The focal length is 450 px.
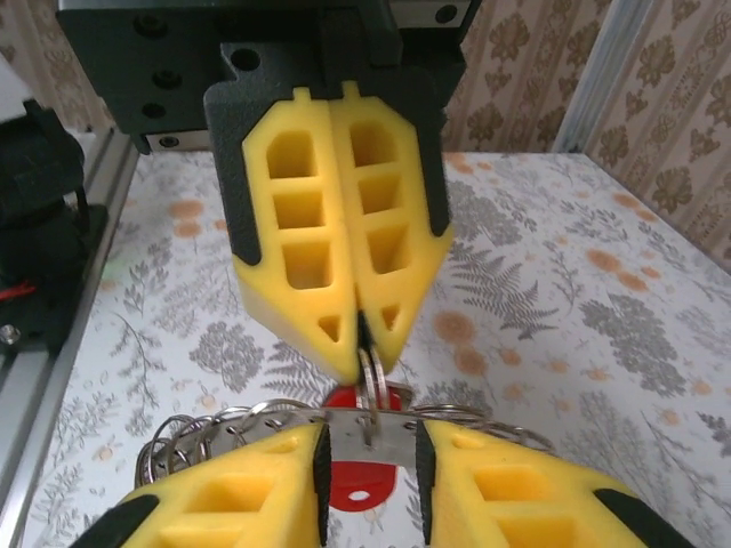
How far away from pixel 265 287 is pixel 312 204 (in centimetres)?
2.1

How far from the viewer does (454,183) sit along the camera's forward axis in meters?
0.632

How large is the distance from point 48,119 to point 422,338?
1.139ft

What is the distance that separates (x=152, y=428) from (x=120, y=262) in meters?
0.195

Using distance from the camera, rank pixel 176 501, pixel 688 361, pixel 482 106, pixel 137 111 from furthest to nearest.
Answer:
pixel 482 106 > pixel 688 361 > pixel 137 111 > pixel 176 501

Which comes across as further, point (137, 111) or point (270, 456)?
point (137, 111)

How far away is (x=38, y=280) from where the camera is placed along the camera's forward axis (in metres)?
0.386

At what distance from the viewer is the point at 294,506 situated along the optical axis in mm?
62

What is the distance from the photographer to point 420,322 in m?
0.421

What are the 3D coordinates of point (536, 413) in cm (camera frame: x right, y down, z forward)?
(13.5, 11.3, 35.9)

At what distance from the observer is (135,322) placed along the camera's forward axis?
0.382m

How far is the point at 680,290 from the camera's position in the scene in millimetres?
505

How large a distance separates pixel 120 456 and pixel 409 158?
300 millimetres

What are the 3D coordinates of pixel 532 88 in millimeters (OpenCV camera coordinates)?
(280, -316, 756)

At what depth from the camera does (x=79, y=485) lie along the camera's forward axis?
0.915ft

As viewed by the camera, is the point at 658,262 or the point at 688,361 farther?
the point at 658,262

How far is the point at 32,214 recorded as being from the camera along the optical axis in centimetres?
35.2
